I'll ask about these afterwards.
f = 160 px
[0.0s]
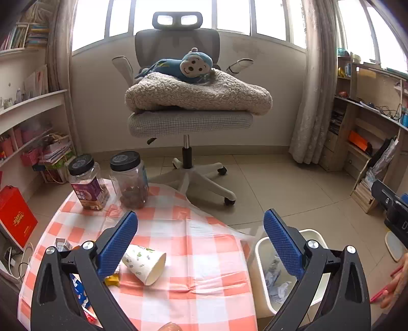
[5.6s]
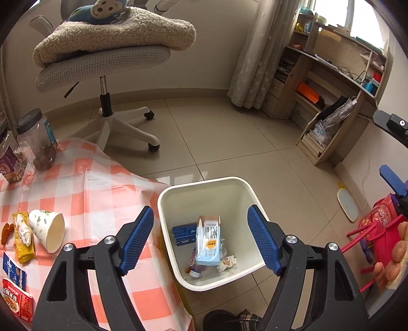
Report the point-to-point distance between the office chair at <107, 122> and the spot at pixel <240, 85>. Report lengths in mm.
1001 mm.

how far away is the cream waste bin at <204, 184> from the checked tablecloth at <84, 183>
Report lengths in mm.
292 mm.

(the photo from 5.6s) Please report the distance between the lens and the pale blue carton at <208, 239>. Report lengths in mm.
329 mm.

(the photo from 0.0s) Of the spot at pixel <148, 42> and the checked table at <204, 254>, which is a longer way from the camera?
The spot at pixel <148, 42>.

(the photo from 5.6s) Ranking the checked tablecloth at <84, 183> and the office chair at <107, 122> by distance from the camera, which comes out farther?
The office chair.

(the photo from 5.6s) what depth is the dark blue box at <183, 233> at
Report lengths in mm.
476 mm.

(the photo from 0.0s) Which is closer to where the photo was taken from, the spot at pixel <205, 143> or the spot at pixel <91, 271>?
The spot at pixel <91, 271>.

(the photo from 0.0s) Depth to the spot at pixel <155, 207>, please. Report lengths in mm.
474 mm.

